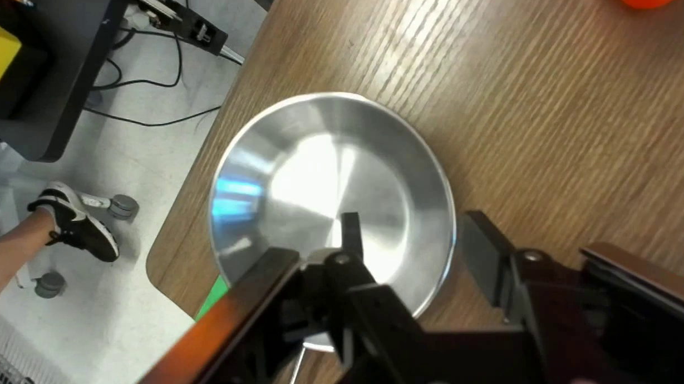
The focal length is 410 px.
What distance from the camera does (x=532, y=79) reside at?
21.8 cm

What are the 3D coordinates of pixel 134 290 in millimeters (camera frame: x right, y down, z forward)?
(-598, 285, 1184)

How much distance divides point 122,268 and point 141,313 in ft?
0.476

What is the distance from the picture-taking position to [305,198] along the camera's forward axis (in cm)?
23.7

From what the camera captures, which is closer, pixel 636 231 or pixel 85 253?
pixel 636 231

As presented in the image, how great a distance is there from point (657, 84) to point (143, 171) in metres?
1.192

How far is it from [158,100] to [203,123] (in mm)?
167

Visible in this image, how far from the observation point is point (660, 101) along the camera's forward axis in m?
0.199

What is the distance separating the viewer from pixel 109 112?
119.9 cm

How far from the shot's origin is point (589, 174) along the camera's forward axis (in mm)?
209

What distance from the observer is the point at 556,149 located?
214mm

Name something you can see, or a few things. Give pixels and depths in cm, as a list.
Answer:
- pan (332, 161): 23.3 cm

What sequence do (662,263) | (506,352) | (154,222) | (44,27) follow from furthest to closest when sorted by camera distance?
(154,222), (44,27), (662,263), (506,352)

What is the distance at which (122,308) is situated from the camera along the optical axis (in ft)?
3.933

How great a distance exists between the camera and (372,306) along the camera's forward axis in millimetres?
95

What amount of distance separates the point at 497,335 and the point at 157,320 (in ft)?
4.085

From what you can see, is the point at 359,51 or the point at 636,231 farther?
the point at 359,51

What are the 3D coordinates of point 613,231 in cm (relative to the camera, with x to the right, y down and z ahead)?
(13.7, 2.0, 20.4)
